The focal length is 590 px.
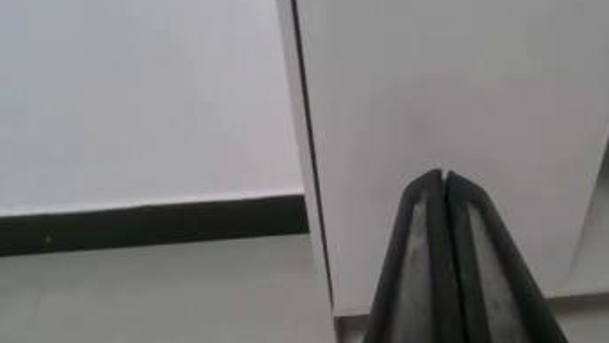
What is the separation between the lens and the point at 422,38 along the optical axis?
376 mm

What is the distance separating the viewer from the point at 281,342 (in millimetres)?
706

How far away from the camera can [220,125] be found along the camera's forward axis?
0.74m

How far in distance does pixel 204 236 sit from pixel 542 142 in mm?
522

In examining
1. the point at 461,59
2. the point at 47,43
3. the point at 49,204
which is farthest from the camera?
the point at 49,204

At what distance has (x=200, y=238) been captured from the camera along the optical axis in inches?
32.81

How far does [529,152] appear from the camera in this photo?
43.6 centimetres

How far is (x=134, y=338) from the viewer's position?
0.74 metres

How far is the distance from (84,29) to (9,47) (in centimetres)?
8.5

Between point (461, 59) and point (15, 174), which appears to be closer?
point (461, 59)

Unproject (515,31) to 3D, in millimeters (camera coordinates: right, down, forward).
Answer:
(137, -92, 373)

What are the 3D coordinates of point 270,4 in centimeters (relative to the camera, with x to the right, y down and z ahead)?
(-3.2, -17.4, 64.2)

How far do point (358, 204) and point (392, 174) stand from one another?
1.50 inches

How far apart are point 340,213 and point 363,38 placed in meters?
0.15

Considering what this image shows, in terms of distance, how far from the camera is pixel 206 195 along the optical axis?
0.80 m

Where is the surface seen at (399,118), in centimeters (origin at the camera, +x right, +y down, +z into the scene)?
(6.8, -3.7, 41.3)

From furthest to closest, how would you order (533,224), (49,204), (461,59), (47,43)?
(49,204) > (47,43) > (533,224) > (461,59)

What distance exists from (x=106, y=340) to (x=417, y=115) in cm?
52.1

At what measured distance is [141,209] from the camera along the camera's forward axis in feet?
2.66

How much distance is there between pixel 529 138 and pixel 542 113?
23mm

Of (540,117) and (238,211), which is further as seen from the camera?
(238,211)

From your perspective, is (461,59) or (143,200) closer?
(461,59)

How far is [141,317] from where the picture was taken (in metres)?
0.76
